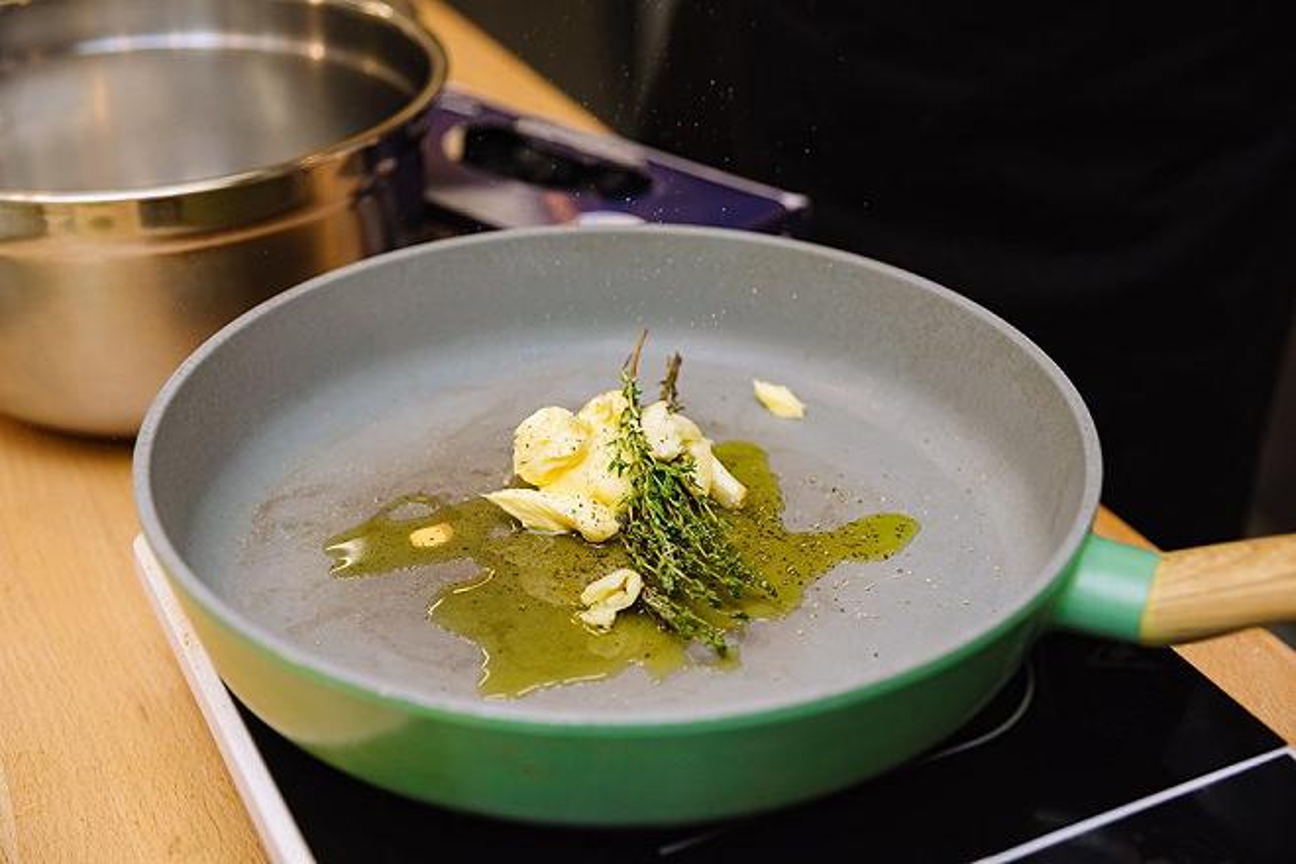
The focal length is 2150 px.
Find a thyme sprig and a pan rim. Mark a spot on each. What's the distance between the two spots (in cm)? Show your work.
Thyme sprig: at (674, 529), depth ≈ 69.0 cm
Pan rim: at (556, 719), depth ≈ 56.6 cm
Offset across the image ≈ 5.5 cm
Depth offset = 69.0 - 56.6 = 12.4 cm
Straight-line distance = √(offset across the image² + depth offset²) = √(5.5² + 12.4²) = 13.6 cm
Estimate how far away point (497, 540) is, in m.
0.714
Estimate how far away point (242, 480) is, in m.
0.739
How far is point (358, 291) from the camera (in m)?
0.782
